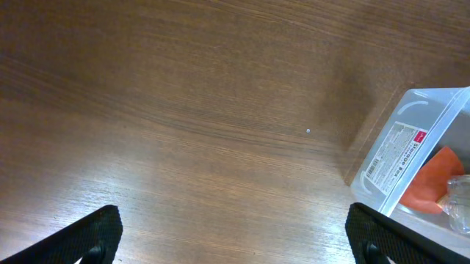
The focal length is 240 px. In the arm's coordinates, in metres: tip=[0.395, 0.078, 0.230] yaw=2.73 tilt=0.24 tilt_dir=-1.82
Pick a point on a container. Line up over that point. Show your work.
Container: at (427, 125)
Spot straight below the gripper: (242, 119)
Gap right in the picture ≈ 0.193 m
Gap up in the picture ≈ 0.010 m, ignoring height (the point only appears below the landing spot because of the viewpoint)
Picture right, in the arm's axes = (cos(yaw), sin(yaw)) = (cos(2.73), sin(2.73)) = (-0.916, 0.400)
Picture up, in the arm's axes = (-sin(yaw), cos(yaw)) = (-0.400, -0.916)
Move = gap right × picture right + gap up × picture up = 0.193 × (-0.916, 0.400) + 0.010 × (-0.400, -0.916) = (-0.181, 0.068) m
New position = tip + move = (0.395, 0.078) + (-0.181, 0.068) = (0.214, 0.146) m
Distance to move = √((-0.181)² + 0.068²) = 0.193 m
Already lined up (within 0.02 m)? 0.193 ≥ 0.02, so no
